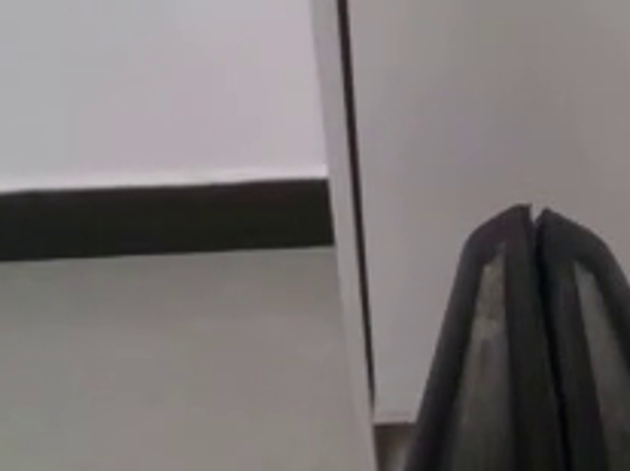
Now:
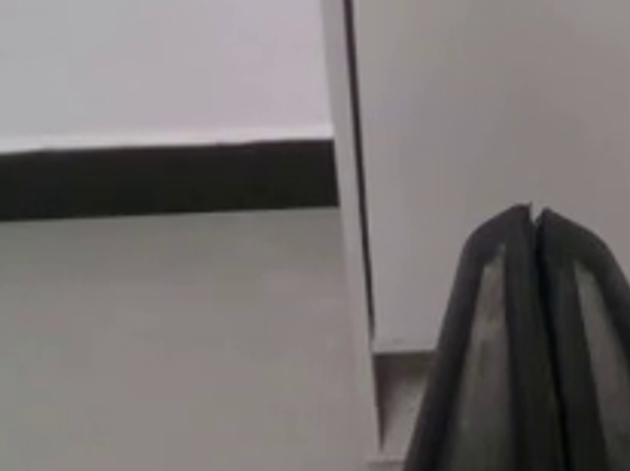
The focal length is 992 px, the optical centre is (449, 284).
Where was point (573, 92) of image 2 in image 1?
[596, 165]
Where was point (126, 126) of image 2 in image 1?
[114, 165]
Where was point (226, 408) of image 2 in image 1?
[219, 467]
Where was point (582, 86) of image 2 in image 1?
[606, 159]
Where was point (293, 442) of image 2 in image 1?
out of view
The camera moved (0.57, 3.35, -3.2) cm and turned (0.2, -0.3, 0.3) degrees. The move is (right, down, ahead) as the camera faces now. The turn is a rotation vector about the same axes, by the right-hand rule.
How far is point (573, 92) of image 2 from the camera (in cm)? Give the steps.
In image 1: (596, 165)
Lens distortion: small
Corrected for the turn = (596, 165) rotated by (-0.2, 0.3, -0.3) degrees = (601, 168)
Disparity in y = 168 - 92 = 76 px
Pixels from centre = 168 - 284 = -116 px
Depth = (focal length * move down - pixels from centre * move ahead) / disparity = (992 * 3.35 - (-116) * (-3.2)) / 76 = (3323.2 - 371.2) / 76 = 2952 / 76 = 38.8 cm
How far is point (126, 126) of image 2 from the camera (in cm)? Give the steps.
In image 1: (114, 165)
Lens distortion: small
Corrected for the turn = (114, 165) rotated by (-0.2, 0.3, -0.3) degrees = (119, 170)
Disparity in y = 170 - 126 = 44 px
Pixels from centre = 170 - 284 = -114 px
Depth = (focal length * move down - pixels from centre * move ahead) / disparity = (992 * 3.35 - (-114) * (-3.2)) / 44 = (3323.2 - 364.8) / 44 = 2958.4 / 44 = 67.2 cm
